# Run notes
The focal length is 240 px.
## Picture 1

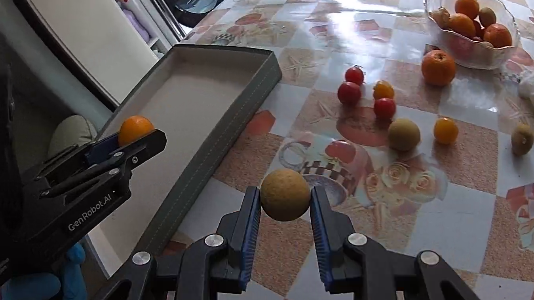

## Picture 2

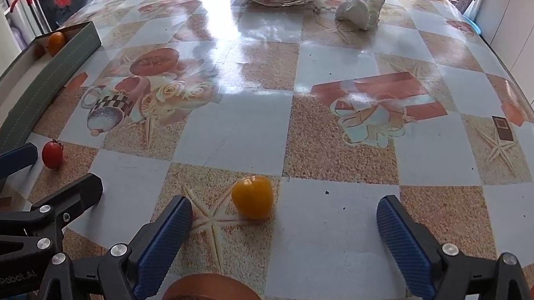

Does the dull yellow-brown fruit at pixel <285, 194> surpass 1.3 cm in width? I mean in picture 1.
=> yep
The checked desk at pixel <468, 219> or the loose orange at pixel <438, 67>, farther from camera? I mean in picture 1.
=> The loose orange lies farther out.
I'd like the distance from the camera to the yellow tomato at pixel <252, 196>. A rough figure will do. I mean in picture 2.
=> Roughly 10 cm from the viewpoint.
